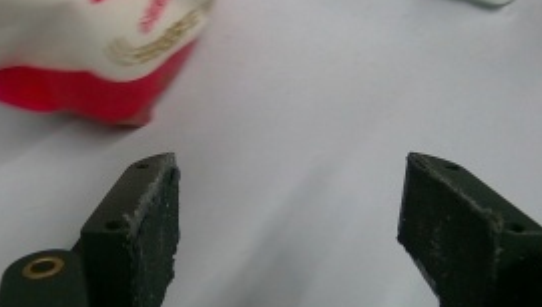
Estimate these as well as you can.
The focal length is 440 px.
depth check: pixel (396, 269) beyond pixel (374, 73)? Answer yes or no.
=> no
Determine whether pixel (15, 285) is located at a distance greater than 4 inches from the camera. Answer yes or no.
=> no
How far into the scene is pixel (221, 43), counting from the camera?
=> roughly 8.1 inches
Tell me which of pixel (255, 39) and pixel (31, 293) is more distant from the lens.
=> pixel (255, 39)
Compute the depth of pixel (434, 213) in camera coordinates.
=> roughly 3.6 inches
